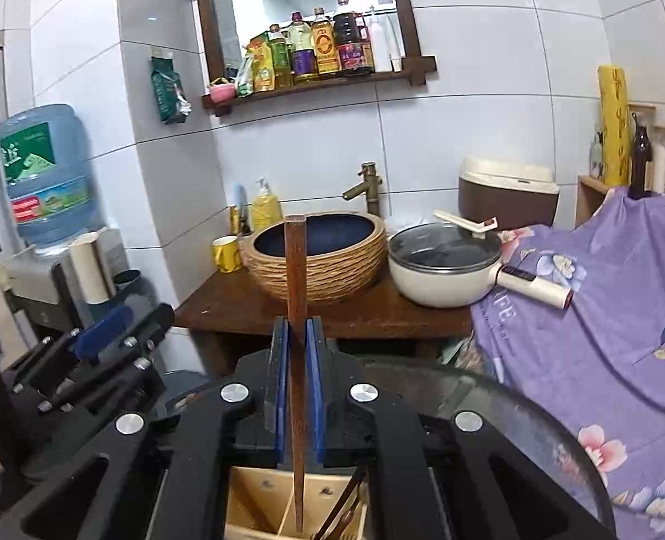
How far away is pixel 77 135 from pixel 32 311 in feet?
1.82

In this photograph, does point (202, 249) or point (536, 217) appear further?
point (202, 249)

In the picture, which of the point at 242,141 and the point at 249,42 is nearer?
the point at 249,42

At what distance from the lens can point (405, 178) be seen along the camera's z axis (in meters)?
1.05

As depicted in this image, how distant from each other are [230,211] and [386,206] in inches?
21.30

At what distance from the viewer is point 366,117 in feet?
3.25

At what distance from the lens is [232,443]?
0.226 feet

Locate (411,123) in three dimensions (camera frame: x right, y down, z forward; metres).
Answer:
(0.256, -0.447, 0.974)

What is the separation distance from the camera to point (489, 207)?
806 millimetres

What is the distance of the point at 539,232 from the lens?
0.75m

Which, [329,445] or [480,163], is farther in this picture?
[480,163]

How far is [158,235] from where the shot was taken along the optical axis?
0.85m

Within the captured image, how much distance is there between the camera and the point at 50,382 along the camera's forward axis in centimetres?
14.2

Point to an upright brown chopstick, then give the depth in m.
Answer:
[297,279], 0.119 m

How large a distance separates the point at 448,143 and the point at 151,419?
108.9cm

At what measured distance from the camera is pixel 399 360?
0.63m

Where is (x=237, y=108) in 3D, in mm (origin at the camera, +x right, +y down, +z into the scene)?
(-319, -553, 1046)
